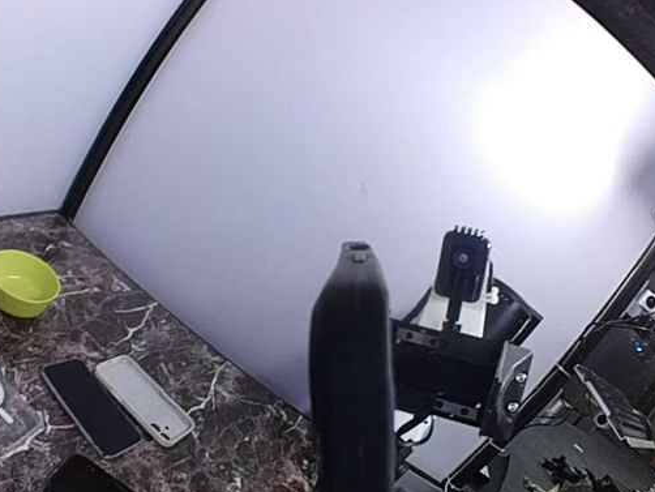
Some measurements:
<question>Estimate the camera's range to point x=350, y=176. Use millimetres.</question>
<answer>Point x=350, y=176 sits about 790 mm away.</answer>
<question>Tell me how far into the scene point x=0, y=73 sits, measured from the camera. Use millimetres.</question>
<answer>About 511 mm.</answer>
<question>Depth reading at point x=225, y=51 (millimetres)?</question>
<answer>The camera is 803 mm from point x=225, y=51.</answer>
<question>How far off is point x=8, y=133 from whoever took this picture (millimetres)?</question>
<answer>I'd say 599 mm.</answer>
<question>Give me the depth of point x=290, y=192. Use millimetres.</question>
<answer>811 mm, roughly.</answer>
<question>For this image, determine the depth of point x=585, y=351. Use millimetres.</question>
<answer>Estimated at 739 mm.</answer>
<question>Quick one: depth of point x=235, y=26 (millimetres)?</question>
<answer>That's 794 mm.</answer>
